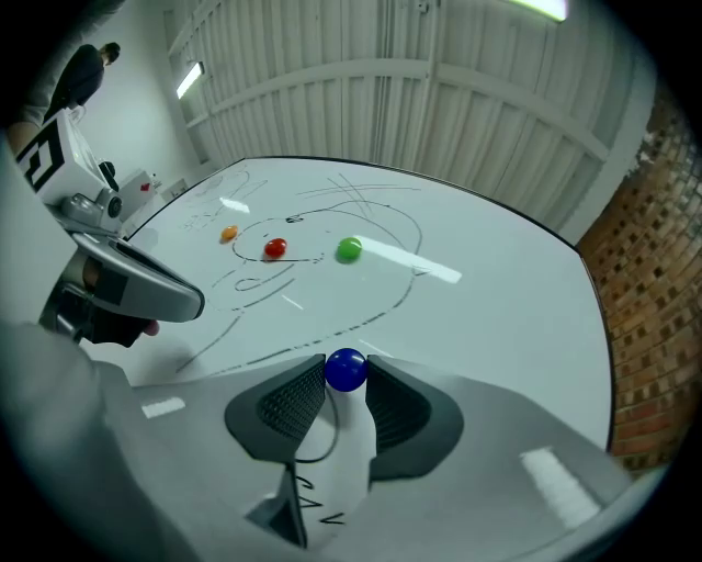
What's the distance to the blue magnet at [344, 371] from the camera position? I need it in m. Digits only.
0.099
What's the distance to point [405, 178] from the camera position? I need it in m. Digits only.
0.333
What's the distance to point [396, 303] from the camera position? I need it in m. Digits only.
0.153
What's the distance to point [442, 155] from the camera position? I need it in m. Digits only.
1.084
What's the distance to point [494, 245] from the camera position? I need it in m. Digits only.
0.200
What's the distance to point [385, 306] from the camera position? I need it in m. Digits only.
0.151
